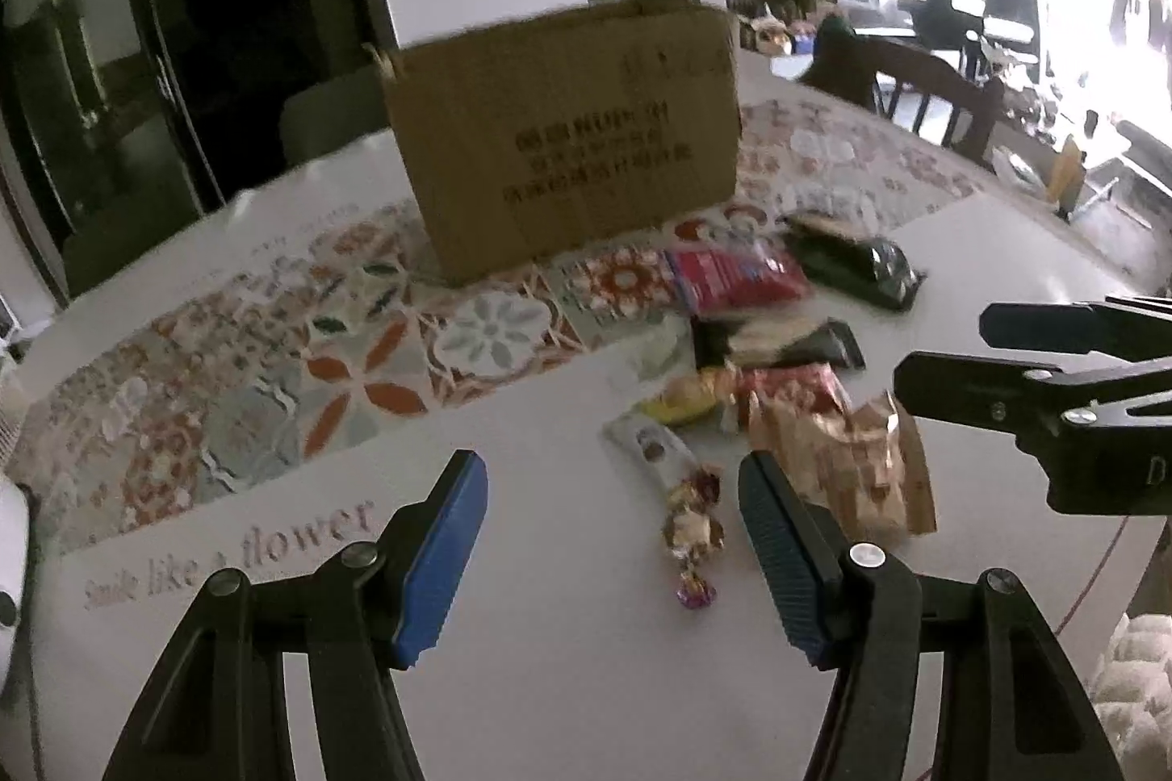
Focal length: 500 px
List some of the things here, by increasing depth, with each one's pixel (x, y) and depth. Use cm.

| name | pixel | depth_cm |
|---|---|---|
| brown snack packet | [867, 465] | 16.7 |
| red snack packet | [812, 389] | 21.4 |
| black snack packet | [771, 340] | 24.9 |
| black snack packet | [876, 270] | 27.0 |
| red snack packet | [710, 281] | 27.4 |
| cardboard box | [519, 142] | 27.9 |
| dark wooden chair | [909, 66] | 57.7 |

